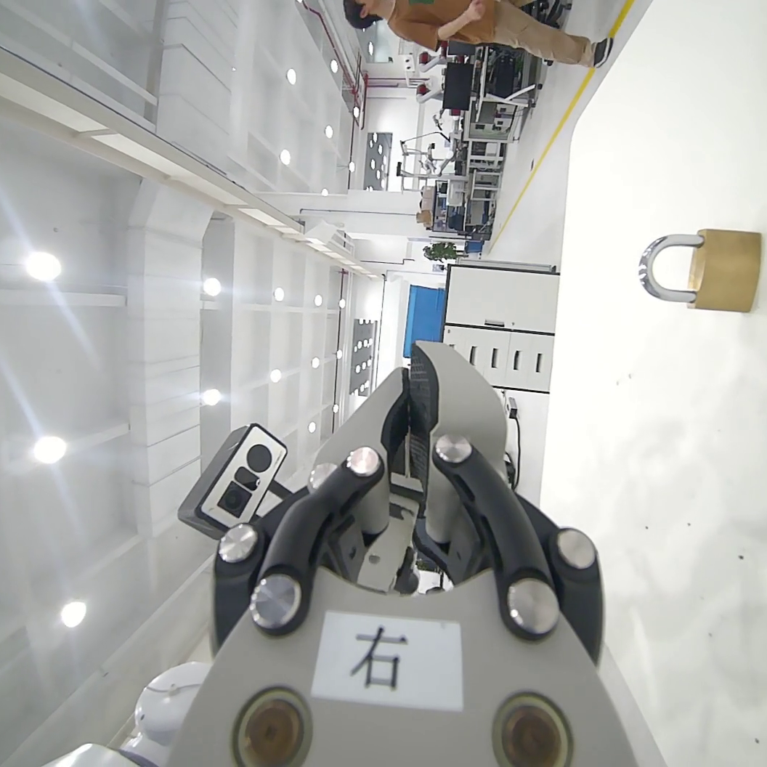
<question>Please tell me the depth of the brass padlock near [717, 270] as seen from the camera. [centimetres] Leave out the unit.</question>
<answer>17.7</answer>
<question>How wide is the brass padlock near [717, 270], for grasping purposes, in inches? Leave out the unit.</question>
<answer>1.7</answer>
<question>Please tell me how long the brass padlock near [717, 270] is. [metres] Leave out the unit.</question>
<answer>0.064</answer>
